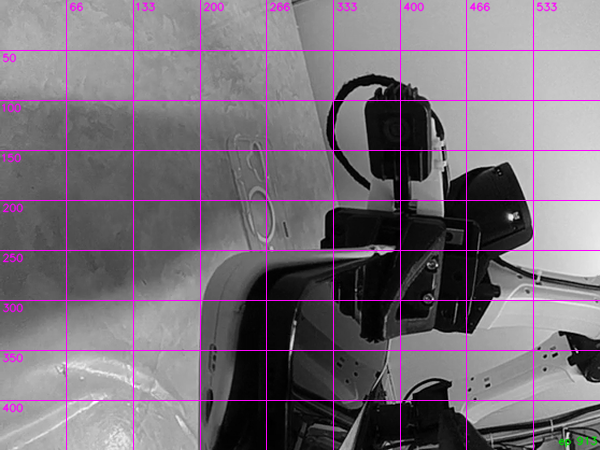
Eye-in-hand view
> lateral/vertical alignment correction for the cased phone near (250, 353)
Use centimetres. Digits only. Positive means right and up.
[-2.3, 2.8]
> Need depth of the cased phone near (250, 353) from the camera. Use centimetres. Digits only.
8.3
